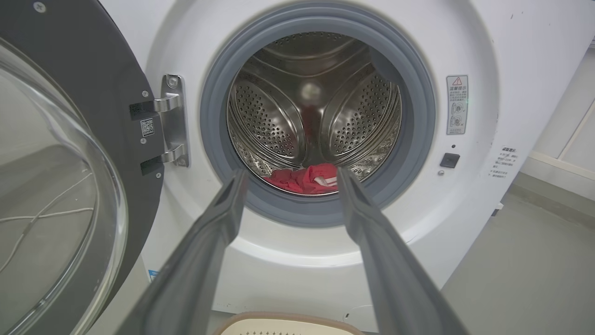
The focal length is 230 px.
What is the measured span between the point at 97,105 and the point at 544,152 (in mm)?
2048

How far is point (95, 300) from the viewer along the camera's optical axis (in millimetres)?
204

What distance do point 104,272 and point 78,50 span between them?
20.4cm

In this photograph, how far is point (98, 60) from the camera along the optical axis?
21.5 centimetres

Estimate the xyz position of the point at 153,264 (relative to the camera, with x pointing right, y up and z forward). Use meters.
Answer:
(-0.293, -0.214, 0.470)

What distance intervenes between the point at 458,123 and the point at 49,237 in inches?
19.72

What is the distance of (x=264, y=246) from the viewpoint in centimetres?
44.7

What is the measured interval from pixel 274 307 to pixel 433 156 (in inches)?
17.85

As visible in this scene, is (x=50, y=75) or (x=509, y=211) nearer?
(x=50, y=75)

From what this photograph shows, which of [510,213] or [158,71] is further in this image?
[510,213]

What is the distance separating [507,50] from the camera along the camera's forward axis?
0.255m

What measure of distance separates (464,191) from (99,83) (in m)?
0.483

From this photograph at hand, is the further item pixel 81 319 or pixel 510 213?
pixel 510 213

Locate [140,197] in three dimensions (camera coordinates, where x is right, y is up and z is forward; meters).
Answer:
(-0.204, -0.048, 0.300)

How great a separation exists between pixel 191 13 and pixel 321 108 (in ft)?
1.561

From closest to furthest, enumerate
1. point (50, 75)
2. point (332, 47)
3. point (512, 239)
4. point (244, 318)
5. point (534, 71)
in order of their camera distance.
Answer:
point (50, 75), point (534, 71), point (244, 318), point (332, 47), point (512, 239)

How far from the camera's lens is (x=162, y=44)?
29.0cm

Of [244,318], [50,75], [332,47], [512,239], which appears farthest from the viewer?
[512,239]

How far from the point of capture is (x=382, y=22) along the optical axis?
0.269m

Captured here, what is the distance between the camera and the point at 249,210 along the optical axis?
16.29 inches

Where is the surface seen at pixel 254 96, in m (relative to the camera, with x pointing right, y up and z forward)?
(-0.123, 0.196, 0.704)

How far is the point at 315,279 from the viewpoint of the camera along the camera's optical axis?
1.494ft

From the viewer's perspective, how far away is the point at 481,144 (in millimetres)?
316
